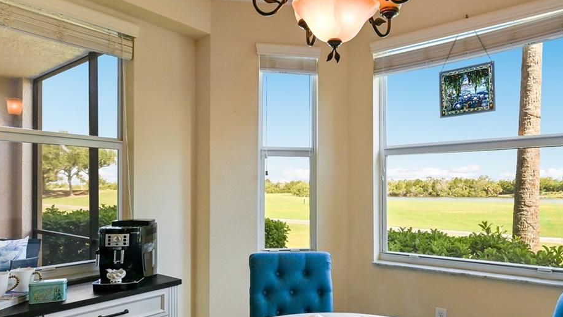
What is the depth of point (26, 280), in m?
1.857
